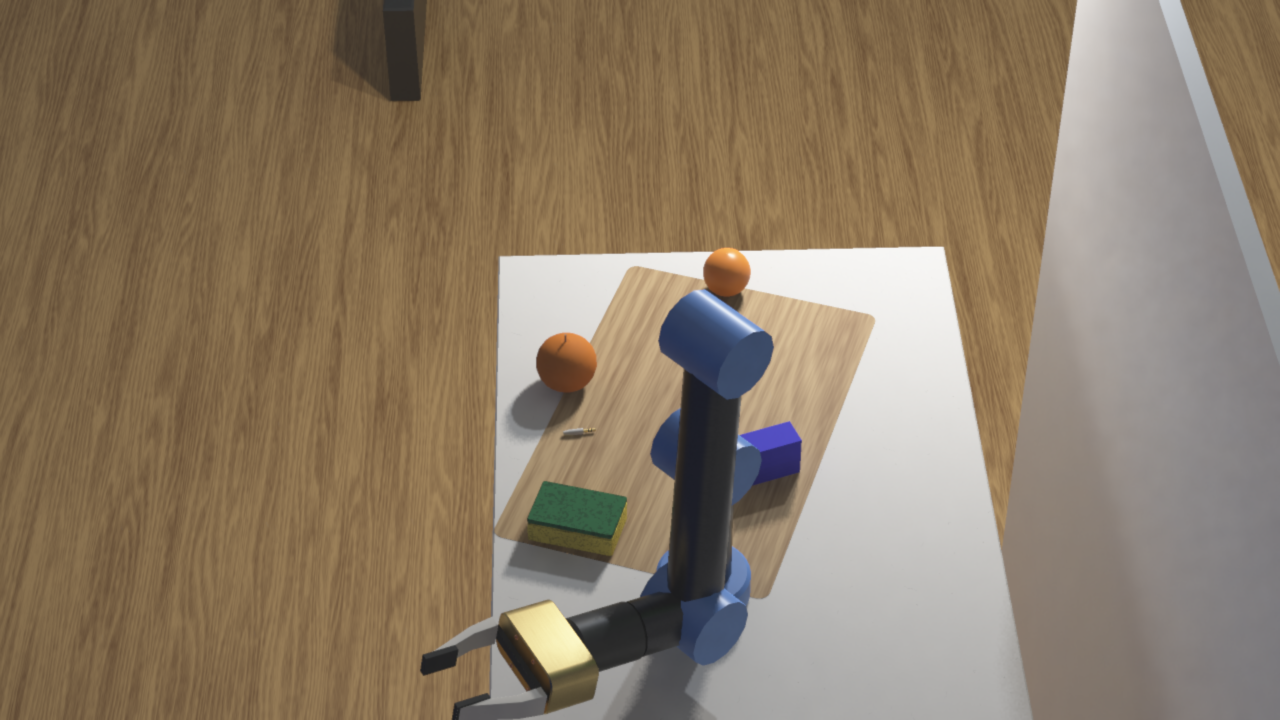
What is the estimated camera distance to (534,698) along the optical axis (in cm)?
227.7

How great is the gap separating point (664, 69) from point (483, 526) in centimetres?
125.3

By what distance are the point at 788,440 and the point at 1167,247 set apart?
0.497 metres

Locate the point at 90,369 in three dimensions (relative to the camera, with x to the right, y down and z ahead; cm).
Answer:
(-91.8, 1.6, 409.1)

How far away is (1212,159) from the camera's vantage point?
85.11 inches

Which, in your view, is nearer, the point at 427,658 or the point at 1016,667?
the point at 427,658

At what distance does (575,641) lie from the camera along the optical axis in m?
2.324

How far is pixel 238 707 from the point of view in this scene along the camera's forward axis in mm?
3551

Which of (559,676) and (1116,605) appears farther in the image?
(1116,605)

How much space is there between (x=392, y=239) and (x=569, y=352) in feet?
5.475

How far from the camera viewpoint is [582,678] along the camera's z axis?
2.300m

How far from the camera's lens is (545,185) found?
4.454 metres

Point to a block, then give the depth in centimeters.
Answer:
(776, 451), 263.4 centimeters

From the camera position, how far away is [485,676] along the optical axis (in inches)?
141.43

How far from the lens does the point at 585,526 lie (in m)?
2.565

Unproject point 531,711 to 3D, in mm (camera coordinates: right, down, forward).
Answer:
(-101, 328, 2286)

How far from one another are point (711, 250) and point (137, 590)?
3.936 feet

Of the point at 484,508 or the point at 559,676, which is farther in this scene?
the point at 484,508
